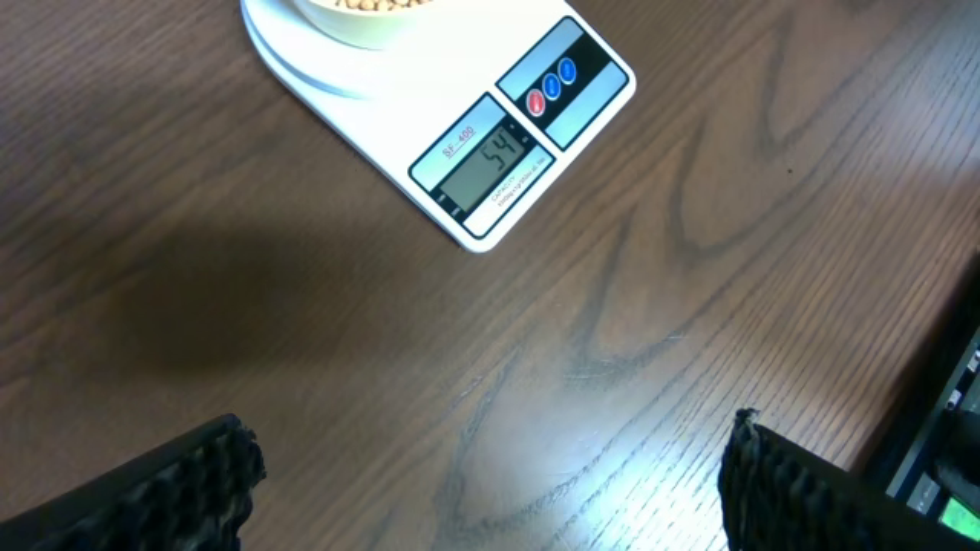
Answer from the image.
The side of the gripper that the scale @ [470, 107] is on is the left.
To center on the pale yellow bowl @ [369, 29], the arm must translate left.
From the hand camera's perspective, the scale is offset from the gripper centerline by 3.4 centimeters up.
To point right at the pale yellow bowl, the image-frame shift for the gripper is up.
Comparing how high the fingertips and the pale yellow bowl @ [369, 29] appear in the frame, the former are lower.
